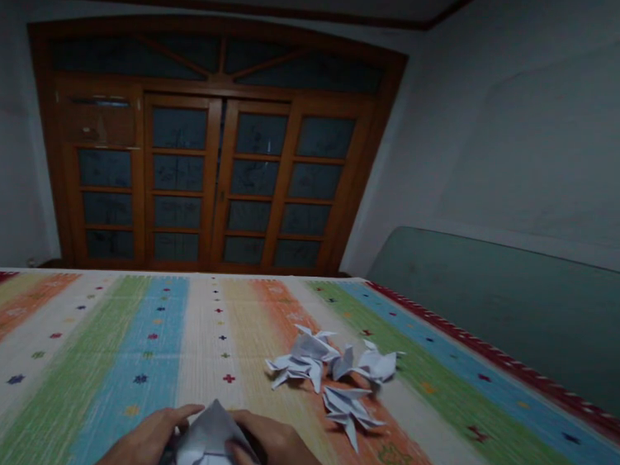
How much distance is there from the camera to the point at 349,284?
1037 millimetres

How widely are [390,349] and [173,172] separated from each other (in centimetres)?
201.8

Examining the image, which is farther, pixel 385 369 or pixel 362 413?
pixel 385 369

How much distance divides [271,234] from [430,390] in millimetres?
2003

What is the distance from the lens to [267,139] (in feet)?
7.00

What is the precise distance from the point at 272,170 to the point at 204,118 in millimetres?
744

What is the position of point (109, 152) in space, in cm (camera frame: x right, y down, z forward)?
(-147.8, -83.7, 161.9)

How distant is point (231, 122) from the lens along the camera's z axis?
1902 mm

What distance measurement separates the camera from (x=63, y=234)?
1.73m

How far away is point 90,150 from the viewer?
1.55 meters

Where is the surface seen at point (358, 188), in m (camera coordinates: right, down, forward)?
(0.369, -0.492, 2.535)

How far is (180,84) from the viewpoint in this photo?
5.327 feet

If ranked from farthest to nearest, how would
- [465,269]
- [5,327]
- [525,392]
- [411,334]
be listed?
[465,269]
[411,334]
[525,392]
[5,327]

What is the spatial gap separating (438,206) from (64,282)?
82.33 inches

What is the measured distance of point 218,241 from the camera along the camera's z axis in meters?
2.25

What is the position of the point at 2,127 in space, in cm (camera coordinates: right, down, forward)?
(-208.7, -101.5, 123.4)

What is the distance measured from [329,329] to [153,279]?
0.55 m

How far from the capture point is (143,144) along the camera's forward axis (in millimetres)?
1714

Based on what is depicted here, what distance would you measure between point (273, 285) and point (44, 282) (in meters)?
0.73

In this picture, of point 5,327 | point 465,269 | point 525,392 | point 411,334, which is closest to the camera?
point 5,327

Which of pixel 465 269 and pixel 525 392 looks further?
pixel 465 269

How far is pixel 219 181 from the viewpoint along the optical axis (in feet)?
6.70
